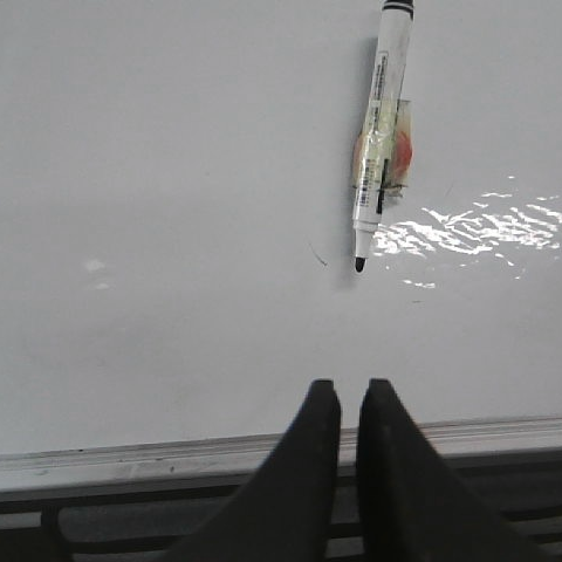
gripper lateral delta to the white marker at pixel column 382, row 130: 2 centimetres right
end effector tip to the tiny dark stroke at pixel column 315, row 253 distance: 19 centimetres
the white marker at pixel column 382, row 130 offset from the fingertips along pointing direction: 19 centimetres
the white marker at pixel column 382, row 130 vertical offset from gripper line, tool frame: 3 centimetres up
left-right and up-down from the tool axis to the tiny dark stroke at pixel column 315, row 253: 2 centimetres left and 3 centimetres down
